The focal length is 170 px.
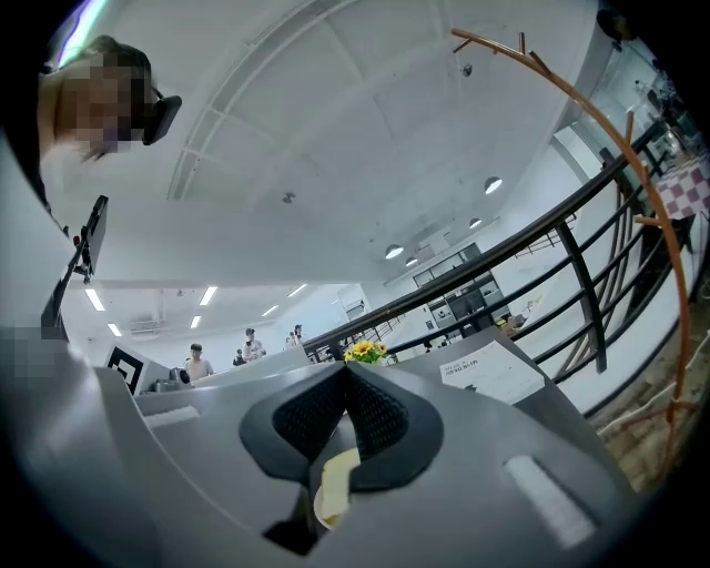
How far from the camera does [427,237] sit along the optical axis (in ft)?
18.858

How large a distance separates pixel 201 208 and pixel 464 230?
7.056 meters

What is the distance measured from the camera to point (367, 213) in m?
3.867

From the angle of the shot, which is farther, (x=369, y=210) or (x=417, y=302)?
(x=369, y=210)

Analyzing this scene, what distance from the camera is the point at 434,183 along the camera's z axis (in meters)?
3.601

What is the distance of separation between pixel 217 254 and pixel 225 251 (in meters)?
0.136

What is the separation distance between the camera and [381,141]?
2.402 m

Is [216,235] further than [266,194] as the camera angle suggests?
No

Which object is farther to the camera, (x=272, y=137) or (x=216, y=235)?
(x=216, y=235)

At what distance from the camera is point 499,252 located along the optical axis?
0.577 metres

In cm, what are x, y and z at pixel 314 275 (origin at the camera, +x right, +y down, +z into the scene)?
(-77.0, -10.6, 354.4)

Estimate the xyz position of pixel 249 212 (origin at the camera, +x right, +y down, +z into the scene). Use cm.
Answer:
(-181.0, -121.9, 262.4)

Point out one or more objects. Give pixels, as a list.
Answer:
- plate [321, 511]

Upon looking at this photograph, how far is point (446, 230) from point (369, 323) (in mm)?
5898

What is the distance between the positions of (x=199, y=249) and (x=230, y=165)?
1252mm

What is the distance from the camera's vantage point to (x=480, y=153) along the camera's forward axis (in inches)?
113.34

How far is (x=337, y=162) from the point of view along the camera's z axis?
2524 mm

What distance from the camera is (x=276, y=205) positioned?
2777 mm
